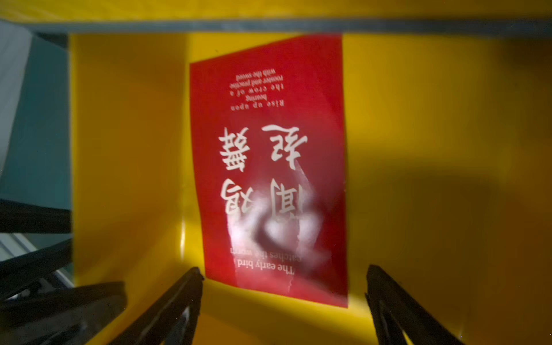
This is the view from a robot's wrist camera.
Q: Camera distance of pixel column 437, row 129?
A) 92 mm B) 151 mm
A: A)
Q: depth from camera for pixel column 446, row 308
A) 170 mm B) 97 mm C) 55 mm
A: B)
Q: Is it more than 50 mm from the camera to pixel column 245, row 93?
A) No B) Yes
A: B)
Q: is the camera less than 40 mm away from pixel column 408, row 323
A) No B) Yes
A: A)
Q: What's the length of the vector from pixel column 238, row 147 to pixel column 437, row 129?
A) 105 mm B) 190 mm C) 632 mm D) 347 mm
A: A)
Q: What distance is pixel column 238, row 147 from the camera at?
A) 515 mm B) 120 mm C) 317 mm D) 195 mm
A: B)
Q: Please tell me the depth of pixel column 210, row 180 as seen from the camera.
A) 276 mm B) 127 mm
A: B)
Q: Give me the depth of pixel column 235, row 185.
A) 123 mm B) 218 mm C) 69 mm
A: A)
